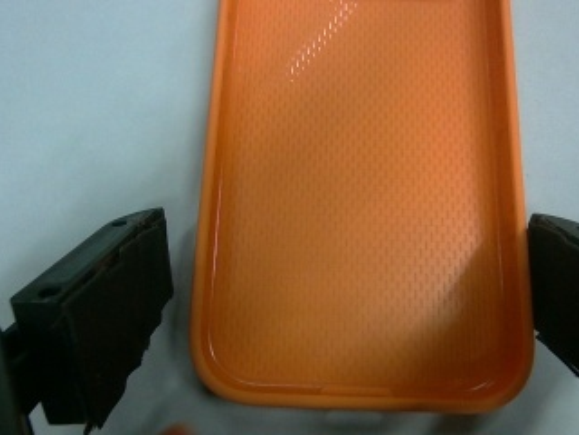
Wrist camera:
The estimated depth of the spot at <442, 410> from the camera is 8.2 cm.
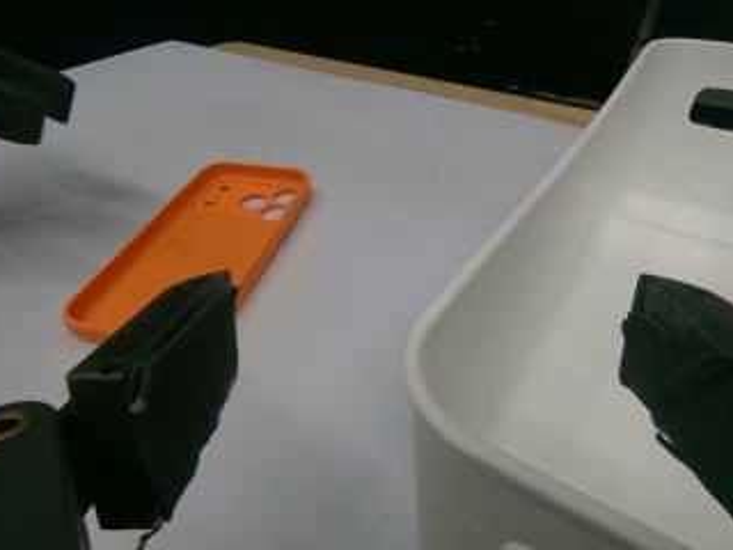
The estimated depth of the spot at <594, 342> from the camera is 21.7 cm.
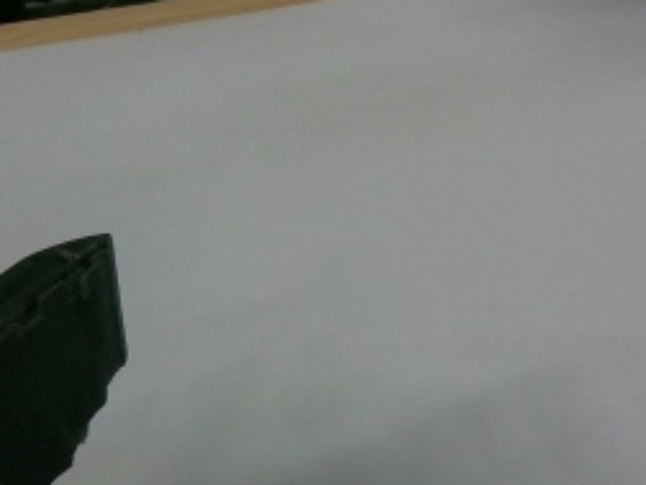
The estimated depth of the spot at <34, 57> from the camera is 33.7 cm.
